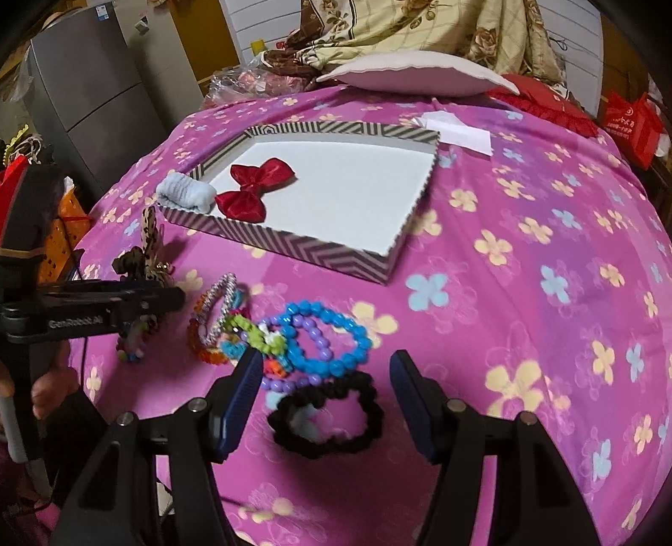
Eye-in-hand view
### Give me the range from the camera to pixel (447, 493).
approximately 1.5in

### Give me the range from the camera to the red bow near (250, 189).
approximately 11.4in

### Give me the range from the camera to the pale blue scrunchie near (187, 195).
approximately 11.5in

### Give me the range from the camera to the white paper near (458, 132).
approximately 12.5in

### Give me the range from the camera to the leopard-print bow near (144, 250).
approximately 9.2in

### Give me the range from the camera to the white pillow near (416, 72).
approximately 15.6in

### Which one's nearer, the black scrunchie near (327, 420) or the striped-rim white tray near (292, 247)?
the black scrunchie

